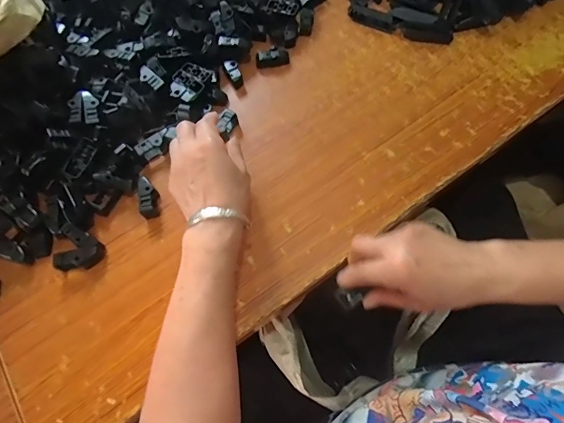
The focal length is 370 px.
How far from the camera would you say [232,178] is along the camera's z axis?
0.374 meters

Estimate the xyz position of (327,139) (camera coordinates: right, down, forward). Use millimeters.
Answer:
(59, -92, 480)

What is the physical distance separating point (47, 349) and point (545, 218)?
89.6 centimetres

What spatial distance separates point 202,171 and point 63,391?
0.268 metres

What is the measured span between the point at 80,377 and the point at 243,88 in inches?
15.73

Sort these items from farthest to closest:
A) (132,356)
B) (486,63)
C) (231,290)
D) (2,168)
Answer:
1. (486,63)
2. (2,168)
3. (132,356)
4. (231,290)

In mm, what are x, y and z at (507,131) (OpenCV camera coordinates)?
(279, -100, 461)

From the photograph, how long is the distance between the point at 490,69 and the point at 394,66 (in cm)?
12.4

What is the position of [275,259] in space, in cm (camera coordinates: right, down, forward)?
(-0.8, 5.5, 42.4)

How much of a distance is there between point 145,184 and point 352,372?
1.450 feet

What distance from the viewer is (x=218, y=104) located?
504 millimetres

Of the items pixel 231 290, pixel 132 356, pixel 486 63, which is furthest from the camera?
pixel 486 63

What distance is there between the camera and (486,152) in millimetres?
452

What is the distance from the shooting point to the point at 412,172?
449 millimetres

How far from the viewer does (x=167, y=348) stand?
0.311 meters

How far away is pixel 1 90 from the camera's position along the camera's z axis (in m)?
0.447

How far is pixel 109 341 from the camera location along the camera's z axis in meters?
0.397

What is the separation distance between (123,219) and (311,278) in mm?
240

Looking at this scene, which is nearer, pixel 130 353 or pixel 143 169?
pixel 130 353

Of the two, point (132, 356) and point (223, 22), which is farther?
point (223, 22)

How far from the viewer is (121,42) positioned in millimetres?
533

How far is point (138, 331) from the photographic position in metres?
0.400

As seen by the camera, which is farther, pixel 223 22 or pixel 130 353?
pixel 223 22
